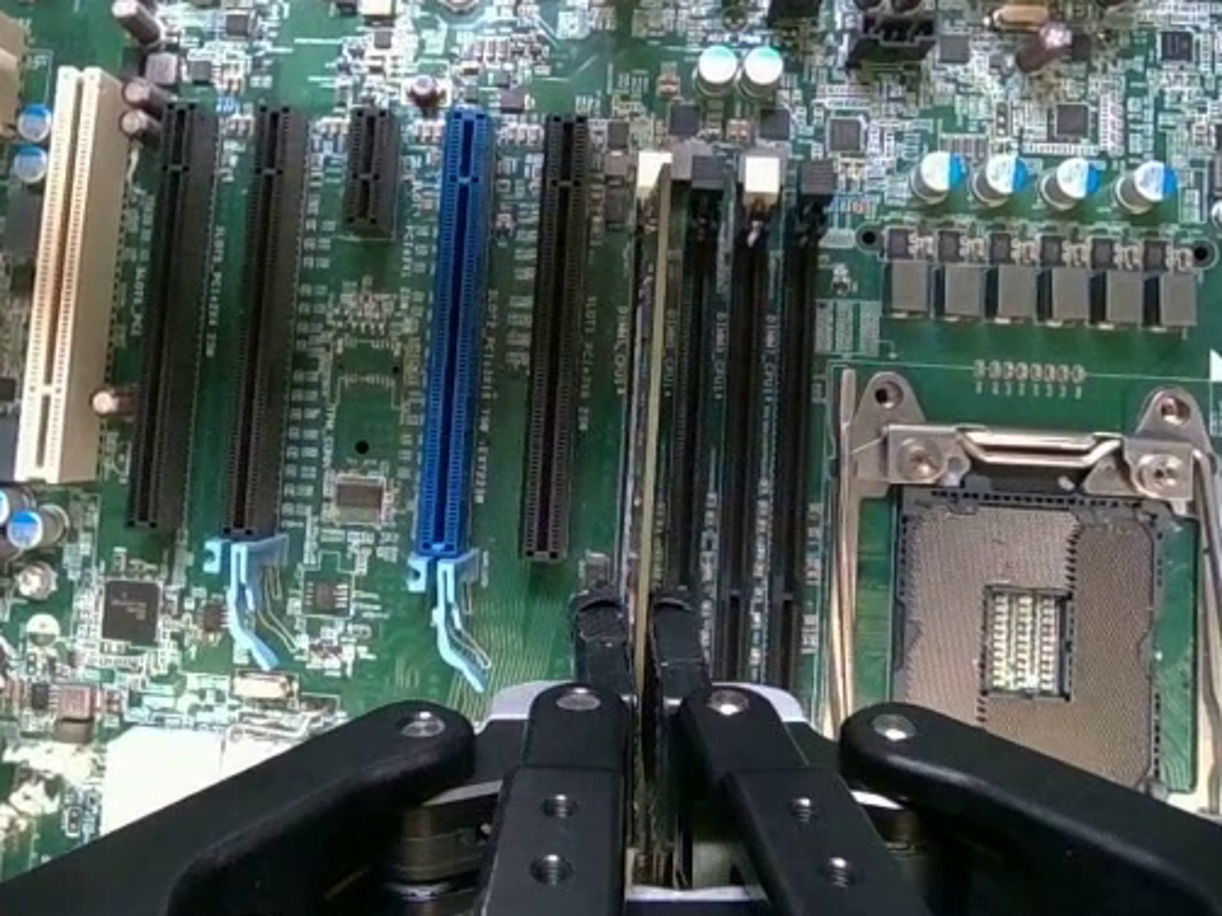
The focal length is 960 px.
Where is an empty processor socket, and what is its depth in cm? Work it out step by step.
Location: (1028, 606)
Endpoints: (895, 626), (1152, 644)
Span in pixels = √((1152 - 895)² + (644 - 626)²) = 258 px
True span ≈ 5.0 cm
Depth = focal length × true span / span in pixels = 960 × 5.0 / 258 = 18.6 cm
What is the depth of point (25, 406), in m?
0.192
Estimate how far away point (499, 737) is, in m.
0.110
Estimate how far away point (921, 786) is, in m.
0.095
